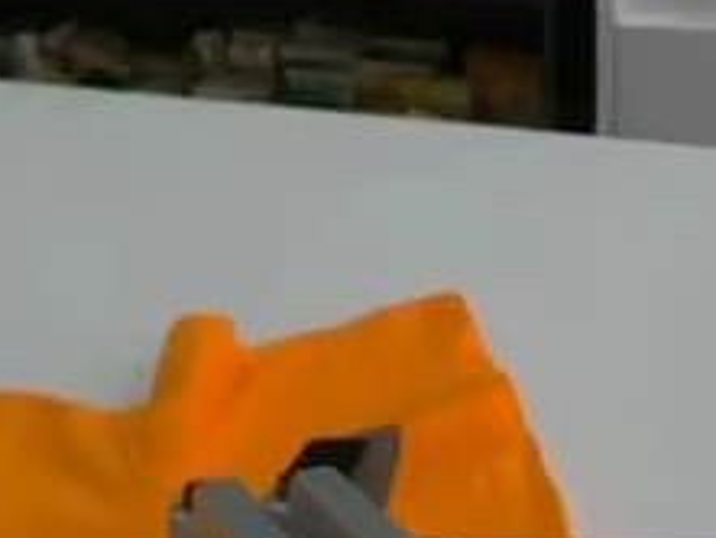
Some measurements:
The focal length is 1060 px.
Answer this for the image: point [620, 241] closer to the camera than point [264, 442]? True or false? false
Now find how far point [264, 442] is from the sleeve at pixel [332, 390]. My estimate is 34 mm.
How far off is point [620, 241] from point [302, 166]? My estimate is 177 mm.
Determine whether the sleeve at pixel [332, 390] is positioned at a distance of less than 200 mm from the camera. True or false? false
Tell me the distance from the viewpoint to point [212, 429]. It's roughly 415 mm from the lens.
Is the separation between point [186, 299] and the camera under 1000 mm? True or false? true
